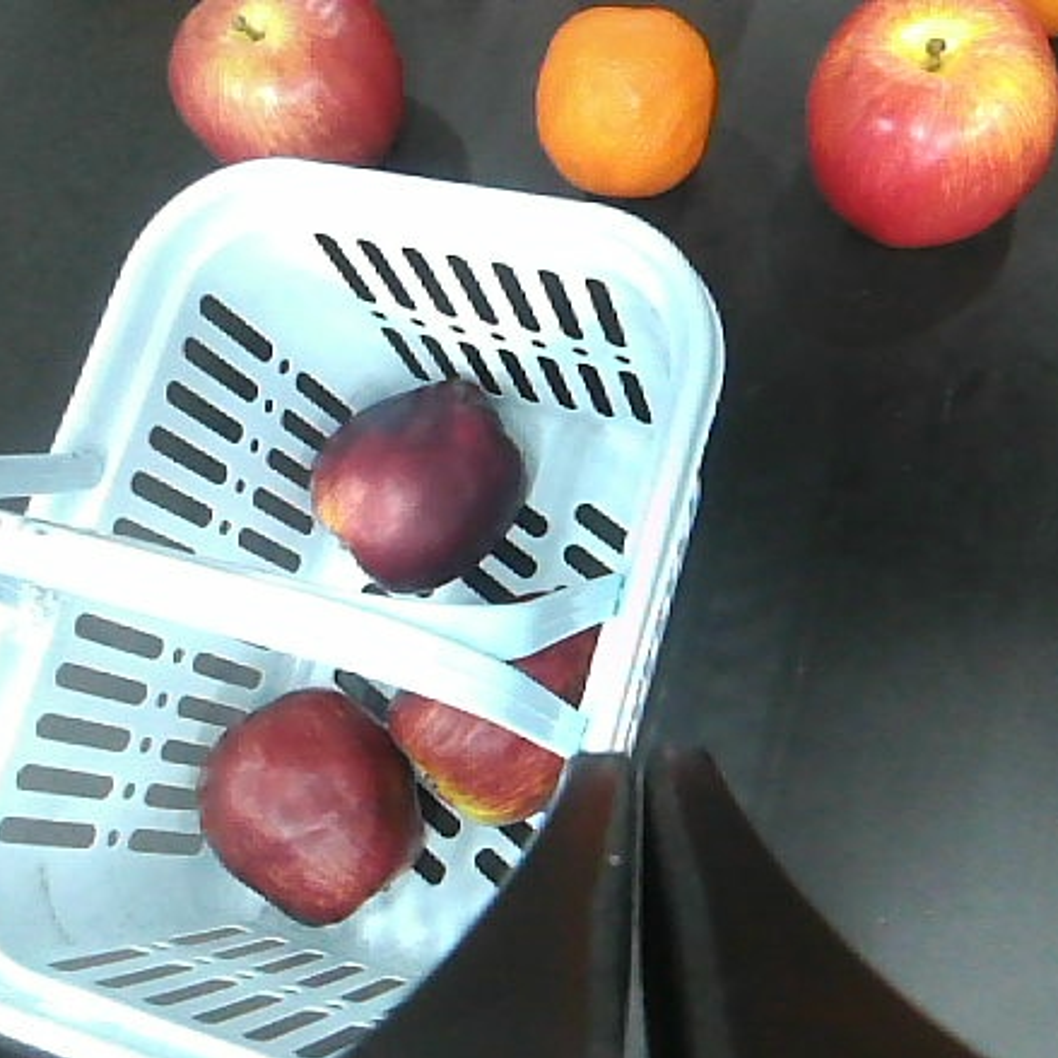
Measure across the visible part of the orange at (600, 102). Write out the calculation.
Physical span ≈ 7.8 cm
Edge pixels: (533, 102), (716, 102)
Span in the image = 716 − 533 = 183 px
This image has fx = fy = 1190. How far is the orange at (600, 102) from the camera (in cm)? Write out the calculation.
Distance = focal length × physical span / span in the image = 1190 × 7.8 / 183 = 50.7 cm
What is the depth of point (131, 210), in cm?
59.8
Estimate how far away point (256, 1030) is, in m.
0.36
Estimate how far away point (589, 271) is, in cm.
39.3
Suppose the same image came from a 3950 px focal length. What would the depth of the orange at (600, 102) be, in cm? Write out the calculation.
Distance = focal length × physical span / span in the image = 3950 × 7.8 / 183 = 168.4 cm
